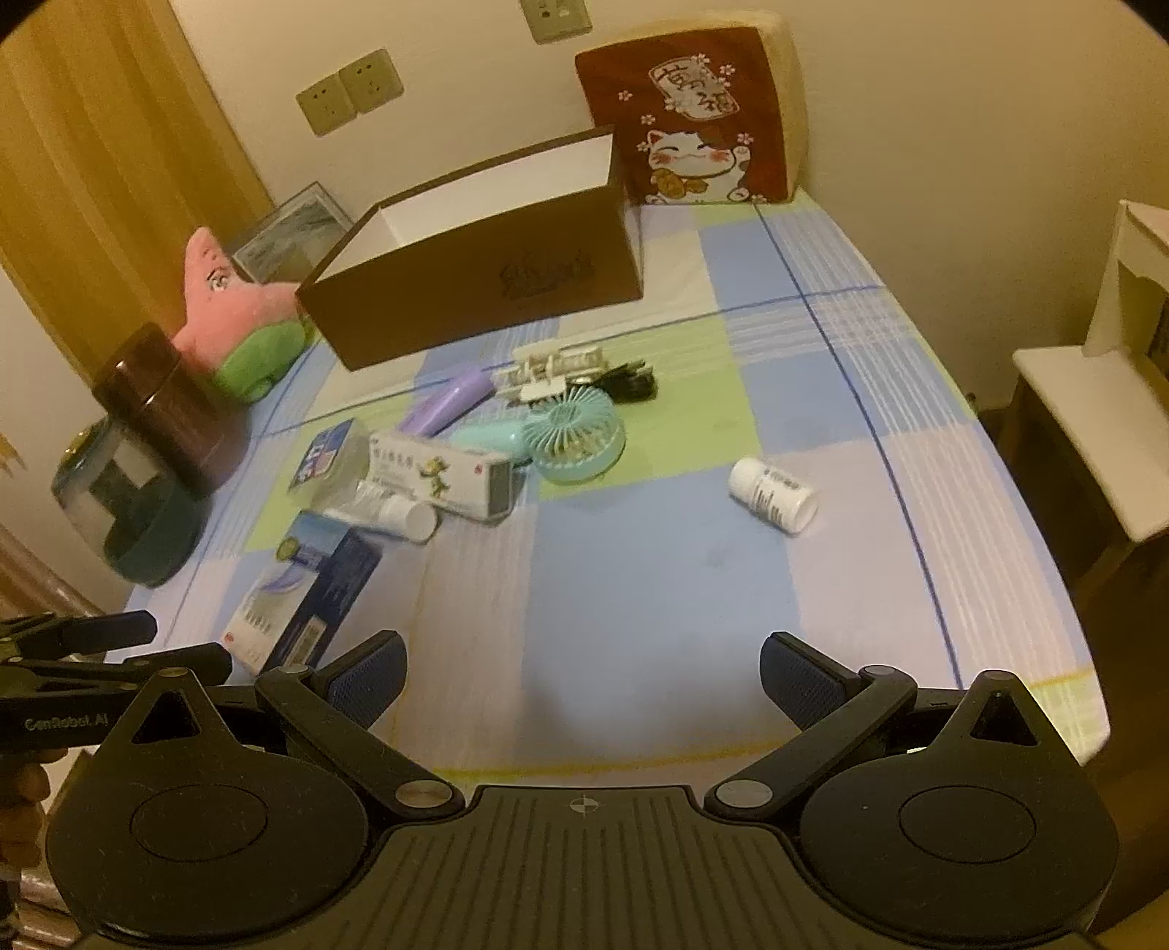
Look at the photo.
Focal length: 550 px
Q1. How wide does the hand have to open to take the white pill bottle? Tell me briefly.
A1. roughly 1.1 in

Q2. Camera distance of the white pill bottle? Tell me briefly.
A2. Looks like 11.0 in.

